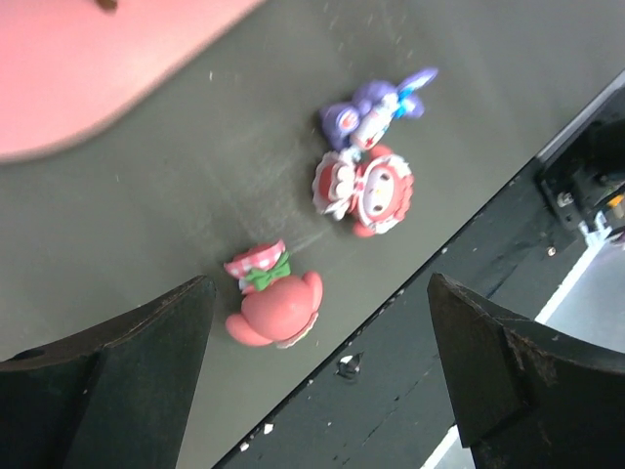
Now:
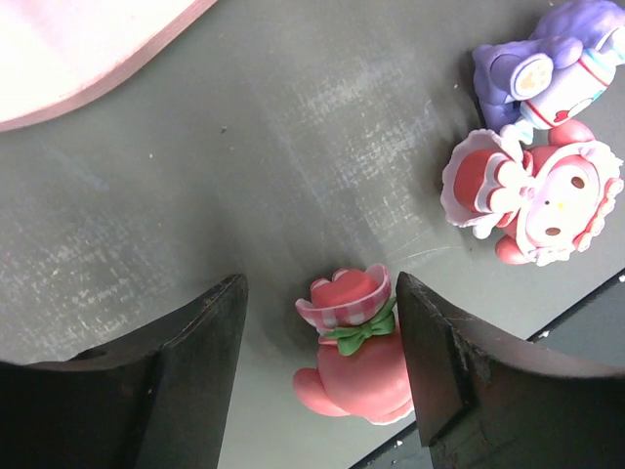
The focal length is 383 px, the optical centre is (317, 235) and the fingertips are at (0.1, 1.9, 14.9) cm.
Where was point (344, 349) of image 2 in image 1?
[258, 285]
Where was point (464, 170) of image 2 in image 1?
[322, 177]
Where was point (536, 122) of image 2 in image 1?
[358, 146]
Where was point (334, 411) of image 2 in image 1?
[260, 341]
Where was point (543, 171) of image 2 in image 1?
[366, 173]
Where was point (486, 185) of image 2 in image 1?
[333, 182]
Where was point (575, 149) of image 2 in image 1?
[381, 159]
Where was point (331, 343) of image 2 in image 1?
[250, 288]
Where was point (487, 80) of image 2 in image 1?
[327, 124]
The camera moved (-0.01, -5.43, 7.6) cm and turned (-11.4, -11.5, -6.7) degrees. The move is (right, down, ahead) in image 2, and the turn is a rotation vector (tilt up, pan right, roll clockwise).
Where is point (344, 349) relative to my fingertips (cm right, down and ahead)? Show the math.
In image 1: (258, 285)
Lens distortion: small
With the camera's turn undone = (258, 285) rotated by (11.4, 11.5, 6.7) degrees = (335, 206)
Parallax in y = 206 - 349 = -143 px
Pixels from centre = 206 - 235 = -29 px
Depth = (focal length * move down - pixels from centre * move ahead) / parallax = (383 * (-5.43) - (-29) * 7.6) / (-143) = (-2079.69 - (-220.4)) / (-143) = -1859.29 / (-143) = 13.0 cm
Right of the camera = (x - centre x) * depth / focal length = (344 - 317) * 13.0 / 383 = 0.9 cm
Down from the camera = (y - centre y) * depth / focal length = (349 - 235) * 13.0 / 383 = 3.9 cm
Offset = (right, down, depth) - fingertips = (0.9, 3.9, 13.0) - (0.1, 1.9, 14.9) = (0.8, 2.0, -1.9) cm
Between the fingers? maybe
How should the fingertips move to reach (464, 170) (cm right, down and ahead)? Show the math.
In image 1: (322, 177)
Lens distortion: small
With the camera's turn undone = (322, 177) rotated by (11.4, 11.5, 6.7) degrees = (415, 99)
Parallax in y = 99 - 170 = -71 px
Pixels from centre = 99 - 235 = -136 px
Depth = (focal length * move down - pixels from centre * move ahead) / parallax = (383 * (-5.43) - (-136) * 7.6) / (-71) = (-2079.69 - (-1033.6)) / (-71) = -1046.09 / (-71) = 14.7 cm
Right of the camera = (x - centre x) * depth / focal length = (464 - 317) * 14.7 / 383 = 5.6 cm
Down from the camera = (y - centre y) * depth / focal length = (170 - 235) * 14.7 / 383 = -2.5 cm
Offset = (right, down, depth) - fingertips = (5.6, -2.5, 14.7) - (0.1, 1.9, 14.9) = (5.5, -4.4, -0.2) cm
Between the fingers? no
